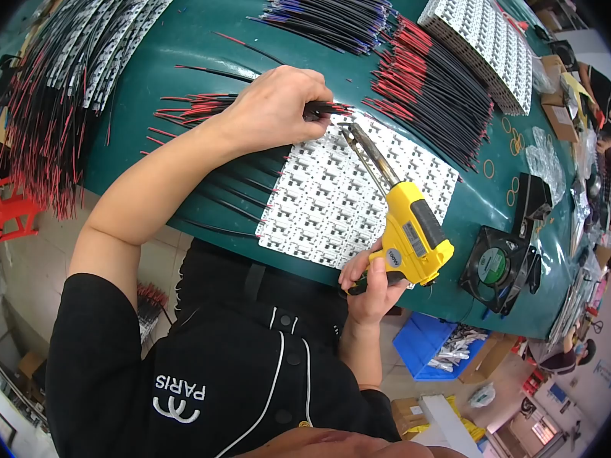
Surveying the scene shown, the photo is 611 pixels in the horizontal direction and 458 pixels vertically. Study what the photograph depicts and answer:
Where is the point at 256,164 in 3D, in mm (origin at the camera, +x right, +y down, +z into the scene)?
(-58, -76, 267)

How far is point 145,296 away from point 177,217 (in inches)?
43.87

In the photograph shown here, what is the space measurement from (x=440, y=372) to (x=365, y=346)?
1567 mm

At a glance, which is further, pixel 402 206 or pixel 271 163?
pixel 271 163

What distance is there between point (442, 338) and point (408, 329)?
1.052ft

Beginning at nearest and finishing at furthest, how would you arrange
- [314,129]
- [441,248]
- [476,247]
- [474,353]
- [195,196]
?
[441,248] < [314,129] < [195,196] < [476,247] < [474,353]

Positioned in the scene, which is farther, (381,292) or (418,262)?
(381,292)

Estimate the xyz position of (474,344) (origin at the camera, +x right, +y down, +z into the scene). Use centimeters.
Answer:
(123.5, 82.6, 121.7)

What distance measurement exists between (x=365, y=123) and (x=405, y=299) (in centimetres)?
30.7

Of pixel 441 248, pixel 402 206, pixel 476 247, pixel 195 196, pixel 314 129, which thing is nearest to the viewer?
pixel 441 248

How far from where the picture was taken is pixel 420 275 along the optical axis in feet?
0.618

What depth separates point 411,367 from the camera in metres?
1.148

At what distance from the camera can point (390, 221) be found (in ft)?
0.683

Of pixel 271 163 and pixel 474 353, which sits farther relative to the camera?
pixel 474 353

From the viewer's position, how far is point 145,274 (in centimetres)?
112.4

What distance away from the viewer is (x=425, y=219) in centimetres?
17.9

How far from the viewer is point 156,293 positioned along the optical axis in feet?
3.616

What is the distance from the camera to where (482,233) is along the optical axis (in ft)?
1.089

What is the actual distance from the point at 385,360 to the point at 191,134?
177.3cm

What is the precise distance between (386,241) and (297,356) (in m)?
0.144

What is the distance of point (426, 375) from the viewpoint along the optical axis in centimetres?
116.9

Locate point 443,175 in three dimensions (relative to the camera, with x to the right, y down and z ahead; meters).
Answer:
(0.202, -0.079, 0.295)

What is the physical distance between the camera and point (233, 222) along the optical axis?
0.279 metres
